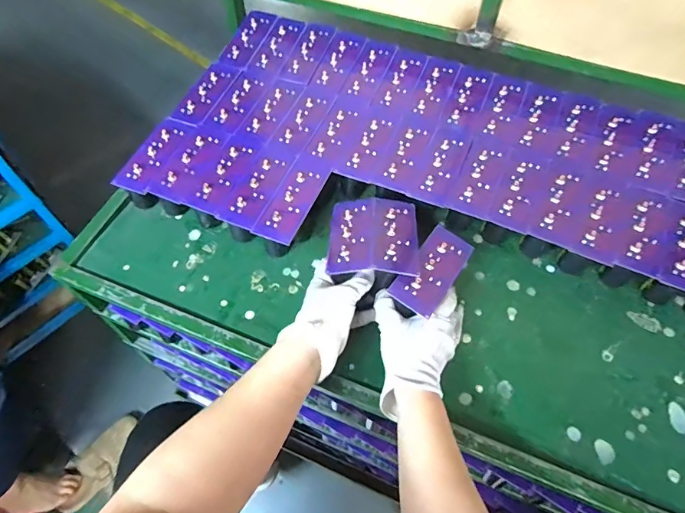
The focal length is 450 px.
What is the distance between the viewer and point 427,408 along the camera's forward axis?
1.461 feet

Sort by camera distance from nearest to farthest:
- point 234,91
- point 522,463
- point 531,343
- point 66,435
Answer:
point 522,463 < point 531,343 < point 234,91 < point 66,435

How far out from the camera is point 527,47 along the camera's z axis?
0.644 m

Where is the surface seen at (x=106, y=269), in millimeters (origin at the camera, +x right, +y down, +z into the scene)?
(-314, 18, 595)

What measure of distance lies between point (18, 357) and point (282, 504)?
0.762m

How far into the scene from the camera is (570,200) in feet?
1.966

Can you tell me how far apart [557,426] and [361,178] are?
38.5cm

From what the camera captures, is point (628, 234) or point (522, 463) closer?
point (522, 463)

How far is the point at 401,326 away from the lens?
483mm

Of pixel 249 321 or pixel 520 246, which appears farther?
pixel 520 246

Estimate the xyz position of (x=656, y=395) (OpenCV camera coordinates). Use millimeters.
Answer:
(363, 161, 518)

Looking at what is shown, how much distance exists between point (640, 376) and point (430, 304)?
0.277 metres

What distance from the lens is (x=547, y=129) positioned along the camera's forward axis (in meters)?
0.657

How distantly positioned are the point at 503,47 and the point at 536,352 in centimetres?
44.1

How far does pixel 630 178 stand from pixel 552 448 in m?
0.386

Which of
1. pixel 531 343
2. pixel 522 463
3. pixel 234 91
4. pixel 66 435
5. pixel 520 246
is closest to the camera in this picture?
pixel 522 463

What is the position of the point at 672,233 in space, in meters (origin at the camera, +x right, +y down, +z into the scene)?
(0.426, -0.030, 0.578)

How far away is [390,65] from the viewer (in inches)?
28.43

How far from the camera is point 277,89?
705 millimetres

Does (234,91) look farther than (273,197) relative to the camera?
Yes

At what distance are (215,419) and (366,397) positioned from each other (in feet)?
0.589

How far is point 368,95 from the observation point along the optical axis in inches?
27.53

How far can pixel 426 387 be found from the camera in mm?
458
